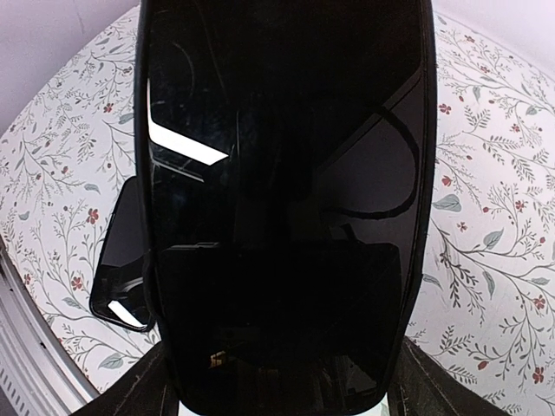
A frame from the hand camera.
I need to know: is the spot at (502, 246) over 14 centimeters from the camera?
Yes.

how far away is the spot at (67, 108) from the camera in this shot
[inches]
14.4 inches.

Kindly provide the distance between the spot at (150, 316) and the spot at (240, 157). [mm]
224 millimeters.

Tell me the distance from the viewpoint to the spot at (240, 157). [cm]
6.8 centimeters.

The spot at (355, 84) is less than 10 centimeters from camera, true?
Yes.

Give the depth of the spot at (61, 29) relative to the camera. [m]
0.415 meters.

